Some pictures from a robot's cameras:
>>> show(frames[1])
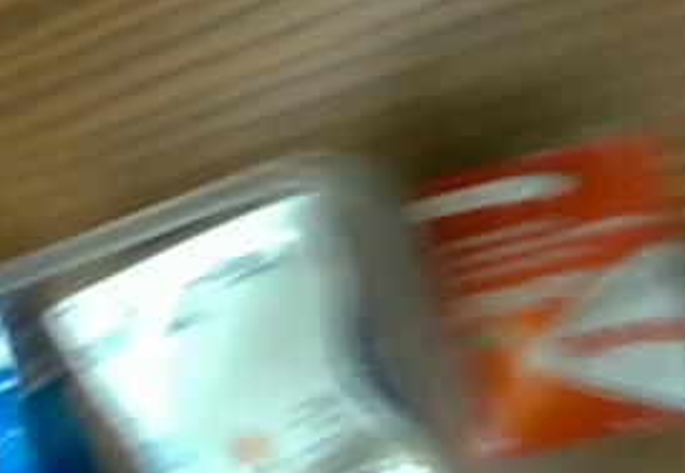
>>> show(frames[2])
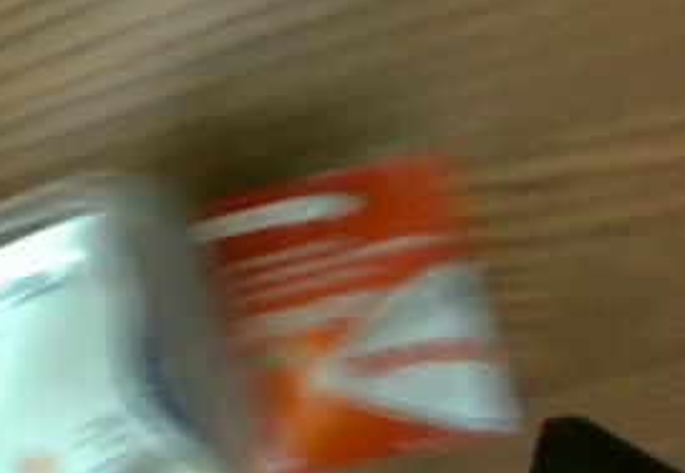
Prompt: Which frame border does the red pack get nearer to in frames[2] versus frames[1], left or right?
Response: Left

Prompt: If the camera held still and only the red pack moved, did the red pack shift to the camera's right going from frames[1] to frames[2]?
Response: No

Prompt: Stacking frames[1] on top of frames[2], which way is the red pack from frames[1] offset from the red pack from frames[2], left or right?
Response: Right

